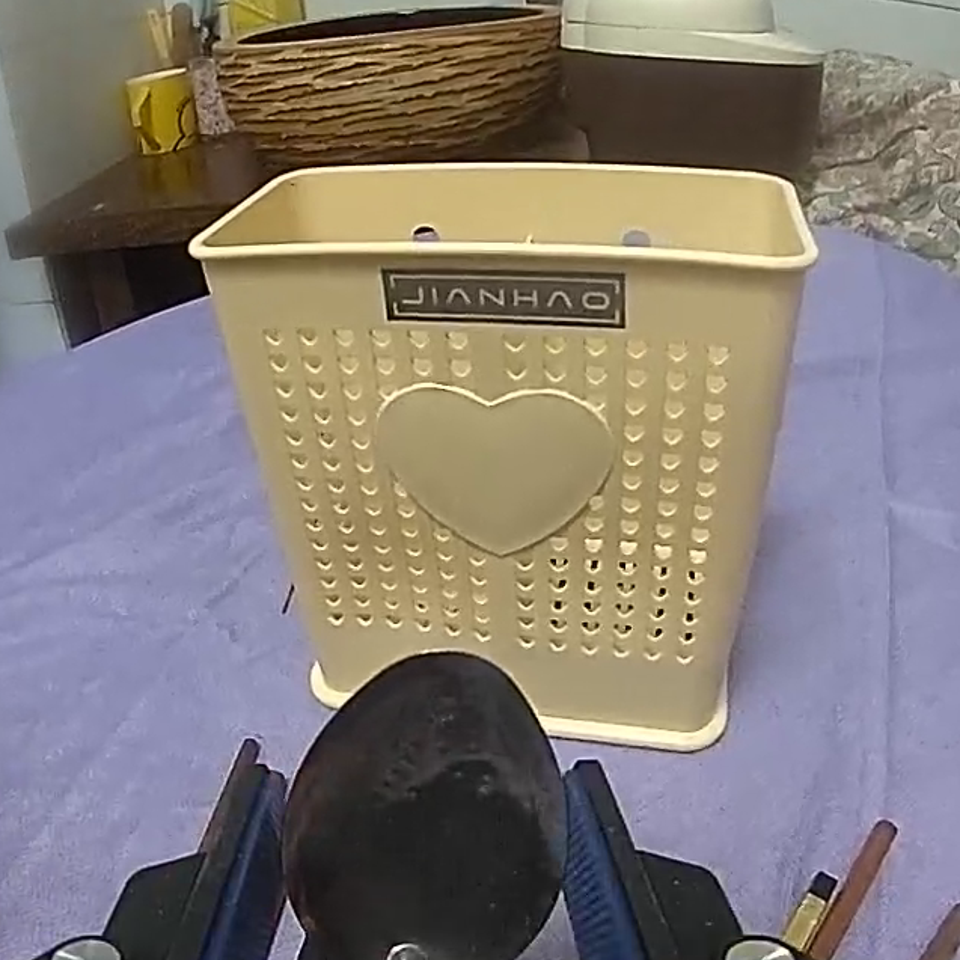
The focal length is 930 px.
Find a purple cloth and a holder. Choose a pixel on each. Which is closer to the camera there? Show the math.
Purple cloth: at (947, 638), depth ≈ 28.7 cm
Holder: at (510, 457), depth ≈ 21.7 cm
Comparison: 21.7 < 28.7
Closer: holder
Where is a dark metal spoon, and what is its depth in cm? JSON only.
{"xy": [419, 894], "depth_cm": 10.5}
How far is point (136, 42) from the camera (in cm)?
107.4
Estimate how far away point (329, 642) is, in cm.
28.2
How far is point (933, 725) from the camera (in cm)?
26.0
